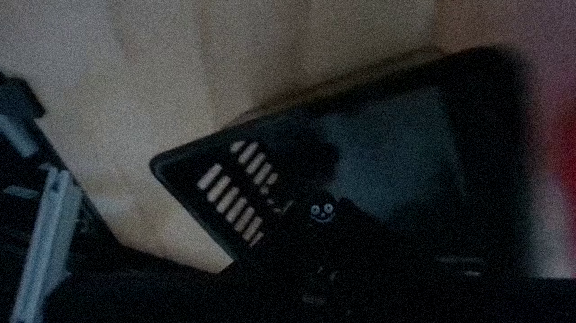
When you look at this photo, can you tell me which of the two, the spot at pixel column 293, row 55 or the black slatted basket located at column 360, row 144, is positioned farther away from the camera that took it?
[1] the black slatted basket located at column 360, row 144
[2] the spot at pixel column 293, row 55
1

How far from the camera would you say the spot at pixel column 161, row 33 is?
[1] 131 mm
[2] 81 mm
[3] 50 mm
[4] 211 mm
1

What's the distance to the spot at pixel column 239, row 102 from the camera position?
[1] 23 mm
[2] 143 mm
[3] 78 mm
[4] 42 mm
2

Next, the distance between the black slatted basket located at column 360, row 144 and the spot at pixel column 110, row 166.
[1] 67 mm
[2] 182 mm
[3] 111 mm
2

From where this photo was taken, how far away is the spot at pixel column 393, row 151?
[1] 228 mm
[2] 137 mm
2

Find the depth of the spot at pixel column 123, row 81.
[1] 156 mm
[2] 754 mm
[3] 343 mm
1

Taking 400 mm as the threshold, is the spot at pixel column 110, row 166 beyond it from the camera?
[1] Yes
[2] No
2

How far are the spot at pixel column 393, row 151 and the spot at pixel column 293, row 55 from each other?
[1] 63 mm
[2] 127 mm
1

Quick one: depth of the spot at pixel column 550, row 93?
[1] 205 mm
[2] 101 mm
2

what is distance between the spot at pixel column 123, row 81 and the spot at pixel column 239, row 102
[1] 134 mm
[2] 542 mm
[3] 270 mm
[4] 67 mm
4

